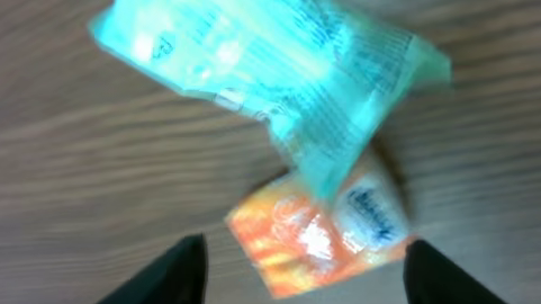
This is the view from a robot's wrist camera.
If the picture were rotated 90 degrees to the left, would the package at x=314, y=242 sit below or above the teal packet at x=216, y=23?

above

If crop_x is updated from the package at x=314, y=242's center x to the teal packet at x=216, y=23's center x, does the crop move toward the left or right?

left

